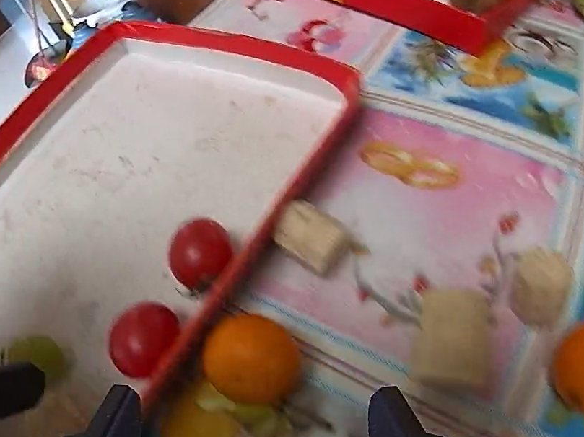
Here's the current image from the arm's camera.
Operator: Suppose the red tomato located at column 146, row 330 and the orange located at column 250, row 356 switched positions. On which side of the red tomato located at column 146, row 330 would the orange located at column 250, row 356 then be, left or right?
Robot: Left
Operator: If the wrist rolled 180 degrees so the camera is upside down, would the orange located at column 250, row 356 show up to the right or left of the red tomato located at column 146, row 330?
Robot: Left
